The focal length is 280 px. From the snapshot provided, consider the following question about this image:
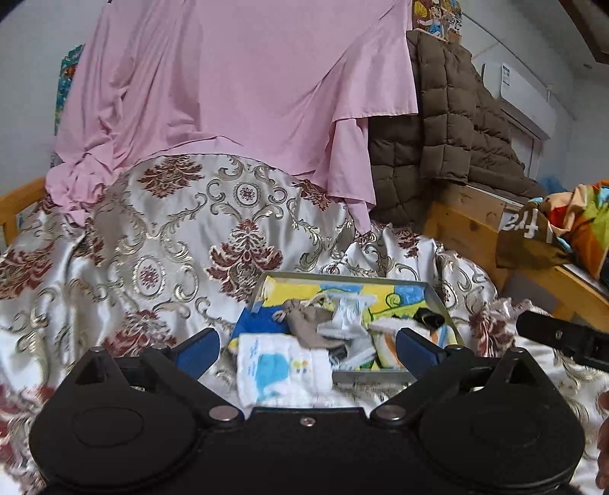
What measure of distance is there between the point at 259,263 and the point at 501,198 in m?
0.627

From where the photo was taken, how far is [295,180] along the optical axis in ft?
2.408

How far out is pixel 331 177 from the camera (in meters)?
0.797

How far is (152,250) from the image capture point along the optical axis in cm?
49.4

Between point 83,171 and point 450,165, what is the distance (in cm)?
101.0

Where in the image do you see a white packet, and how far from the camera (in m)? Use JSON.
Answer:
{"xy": [348, 314], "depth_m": 0.397}

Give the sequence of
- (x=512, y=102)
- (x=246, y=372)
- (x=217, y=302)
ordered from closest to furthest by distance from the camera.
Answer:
(x=246, y=372)
(x=217, y=302)
(x=512, y=102)

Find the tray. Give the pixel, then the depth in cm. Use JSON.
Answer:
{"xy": [373, 377], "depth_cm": 37.4}

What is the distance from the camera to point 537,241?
1.469 ft

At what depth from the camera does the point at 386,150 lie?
0.800 meters

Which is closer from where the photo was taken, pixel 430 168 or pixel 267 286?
pixel 267 286

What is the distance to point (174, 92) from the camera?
0.797 metres

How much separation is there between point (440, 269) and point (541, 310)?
0.249m

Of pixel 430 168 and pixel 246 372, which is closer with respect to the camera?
pixel 246 372

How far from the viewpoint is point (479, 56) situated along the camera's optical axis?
1.115m

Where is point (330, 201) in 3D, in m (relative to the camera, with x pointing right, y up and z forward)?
(0.062, 0.165, 0.757)

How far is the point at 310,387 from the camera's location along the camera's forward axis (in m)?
0.328

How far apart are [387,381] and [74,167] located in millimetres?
950

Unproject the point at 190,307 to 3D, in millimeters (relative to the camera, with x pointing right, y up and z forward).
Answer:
(-216, -82, 487)

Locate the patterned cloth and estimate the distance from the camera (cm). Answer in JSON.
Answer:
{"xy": [171, 244], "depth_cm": 51.8}

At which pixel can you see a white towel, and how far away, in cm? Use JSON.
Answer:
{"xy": [280, 368], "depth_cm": 34.0}

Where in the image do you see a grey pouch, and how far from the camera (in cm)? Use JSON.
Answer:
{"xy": [308, 329], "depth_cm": 40.4}
